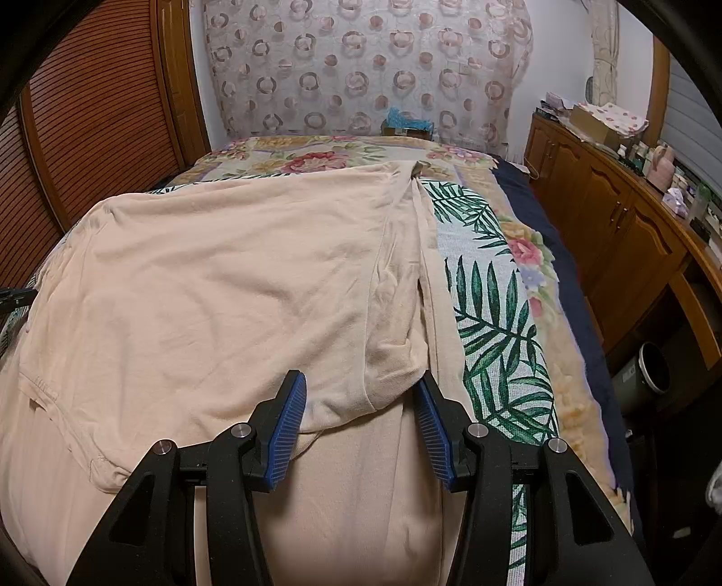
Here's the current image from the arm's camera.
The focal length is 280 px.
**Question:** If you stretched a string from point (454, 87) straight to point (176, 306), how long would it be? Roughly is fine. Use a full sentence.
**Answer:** Between point (454, 87) and point (176, 306), the distance is 1956 millimetres.

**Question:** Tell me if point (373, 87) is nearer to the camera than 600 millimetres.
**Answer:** No.

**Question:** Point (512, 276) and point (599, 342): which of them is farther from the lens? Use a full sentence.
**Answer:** For point (512, 276) versus point (599, 342), the deeper object is point (599, 342).

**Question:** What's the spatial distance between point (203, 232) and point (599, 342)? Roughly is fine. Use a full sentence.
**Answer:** Taking depth into account, point (203, 232) and point (599, 342) are 715 millimetres apart.

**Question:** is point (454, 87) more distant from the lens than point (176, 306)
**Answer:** Yes.

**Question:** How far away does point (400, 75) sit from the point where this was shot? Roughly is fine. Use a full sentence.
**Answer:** In this image, the depth of point (400, 75) is roughly 1324 millimetres.

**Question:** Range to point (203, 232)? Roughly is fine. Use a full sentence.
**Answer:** The distance between the lens and point (203, 232) is 203 millimetres.

